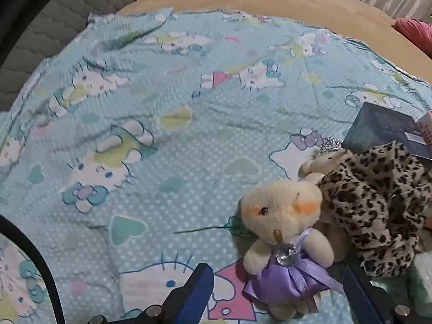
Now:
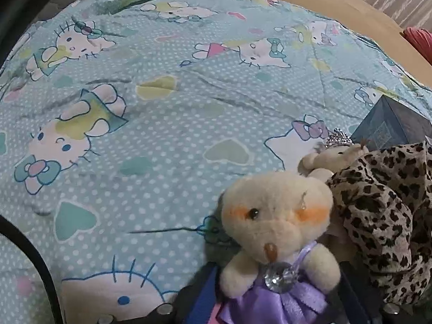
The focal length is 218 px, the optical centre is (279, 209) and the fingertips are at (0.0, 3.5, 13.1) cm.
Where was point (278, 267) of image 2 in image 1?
[285, 247]
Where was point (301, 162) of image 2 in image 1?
[300, 168]
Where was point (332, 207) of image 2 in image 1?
[322, 201]
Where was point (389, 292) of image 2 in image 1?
[376, 265]
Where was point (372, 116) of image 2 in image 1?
[358, 121]
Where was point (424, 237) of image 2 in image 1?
[401, 219]
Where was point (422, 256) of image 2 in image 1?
[400, 234]
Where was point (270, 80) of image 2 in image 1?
[269, 101]
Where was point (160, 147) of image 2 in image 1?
[188, 168]
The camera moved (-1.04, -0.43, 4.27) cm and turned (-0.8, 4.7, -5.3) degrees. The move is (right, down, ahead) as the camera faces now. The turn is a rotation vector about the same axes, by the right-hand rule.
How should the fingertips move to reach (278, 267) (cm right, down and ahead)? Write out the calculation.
Same point in image 1: (285, 247)
Lens distortion: small
With the camera's turn undone = (285, 247) rotated by (0.8, -4.7, 5.3) degrees = (264, 244)
Parallax in y = 244 - 267 = -23 px
Pixels from centre = 244 - 209 = 35 px
Depth = (focal length * move down - pixels from centre * move ahead) / parallax = (218 * (-0.43) - 35 * 4.27) / (-23) = (-93.74 - 149.45) / (-23) = -243.19 / (-23) = 10.6 cm
Right of the camera = (x - centre x) * depth / focal length = (278 - 279) * 10.6 / 218 = 0.0 cm
Down from the camera = (y - centre y) * depth / focal length = (267 - 209) * 10.6 / 218 = 2.8 cm
Offset = (right, down, depth) - fingertips = (0.0, 2.8, 10.6) - (0.0, 3.5, 13.1) = (0.0, -0.7, -2.5) cm
Between the fingers? maybe
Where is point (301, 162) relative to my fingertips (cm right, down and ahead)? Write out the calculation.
Same point in image 1: (300, 168)
Lens distortion: small
With the camera's turn undone = (300, 168) rotated by (0.8, -4.7, 5.3) degrees = (286, 166)
Parallax in x = 286 - 301 = -15 px
Pixels from centre = 286 - 279 = 7 px
Depth = (focal length * move right - pixels from centre * move ahead) / parallax = (218 * (-1.04) - 7 * 4.27) / (-15) = (-226.72 - 29.89) / (-15) = -256.61 / (-15) = 17.1 cm
Right of the camera = (x - centre x) * depth / focal length = (301 - 279) * 17.1 / 218 = 1.7 cm
Down from the camera = (y - centre y) * depth / focal length = (162 - 209) * 17.1 / 218 = -3.7 cm
Offset = (right, down, depth) - fingertips = (1.7, -3.7, 17.1) - (0.0, 3.5, 13.1) = (1.7, -7.2, 4.0) cm
Between the fingers? no
